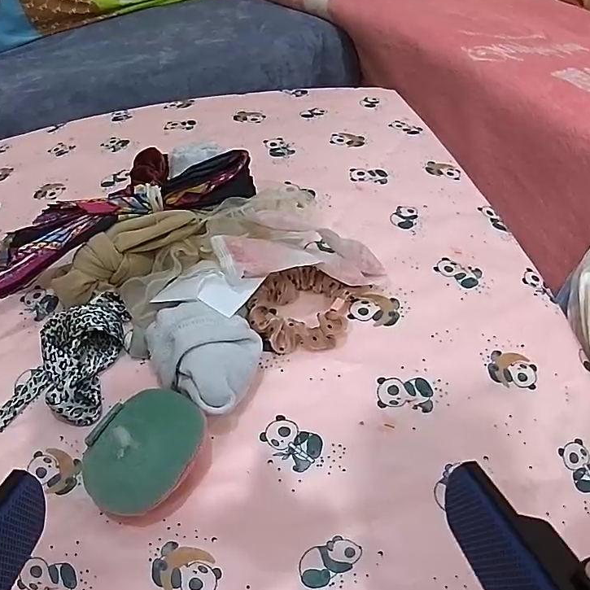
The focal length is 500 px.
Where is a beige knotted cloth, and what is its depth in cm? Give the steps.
Location: (124, 251)
Opposite edges: (116, 224), (135, 277)
Size in the image = sqrt((135 - 116)^2 + (277 - 224)^2) = 56 px
True size ≈ 3.9 cm
Depth = focal length * true size / size in the image = 500 * 3.9 / 56 = 34.8 cm
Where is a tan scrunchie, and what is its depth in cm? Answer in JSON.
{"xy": [281, 333], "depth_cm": 31.0}
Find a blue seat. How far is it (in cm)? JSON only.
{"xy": [205, 46], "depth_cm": 75.6}
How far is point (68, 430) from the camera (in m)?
0.29
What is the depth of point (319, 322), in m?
0.33
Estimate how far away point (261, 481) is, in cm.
26.2
